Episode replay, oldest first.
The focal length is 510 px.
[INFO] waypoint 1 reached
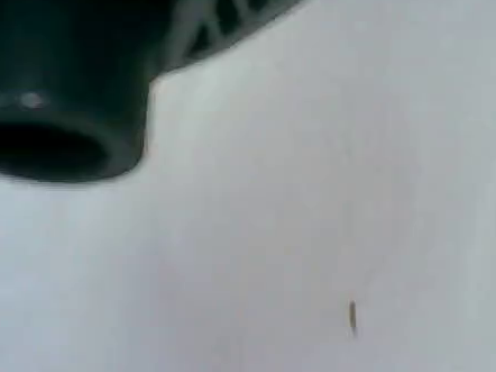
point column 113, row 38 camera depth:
48 mm.
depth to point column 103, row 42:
47 mm.
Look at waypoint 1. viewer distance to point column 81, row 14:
47 mm.
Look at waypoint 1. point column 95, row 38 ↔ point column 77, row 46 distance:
2 mm.
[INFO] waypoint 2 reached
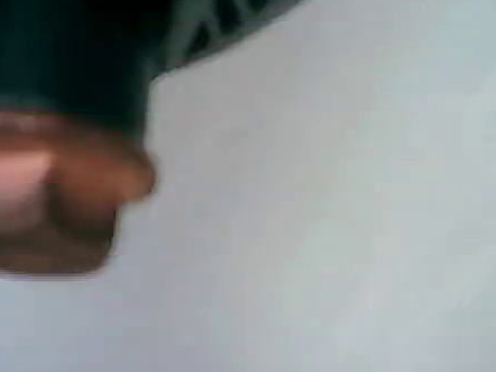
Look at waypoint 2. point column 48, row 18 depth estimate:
64 mm.
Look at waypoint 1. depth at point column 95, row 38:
47 mm.
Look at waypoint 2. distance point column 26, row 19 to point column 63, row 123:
14 mm.
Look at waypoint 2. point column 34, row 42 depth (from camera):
63 mm.
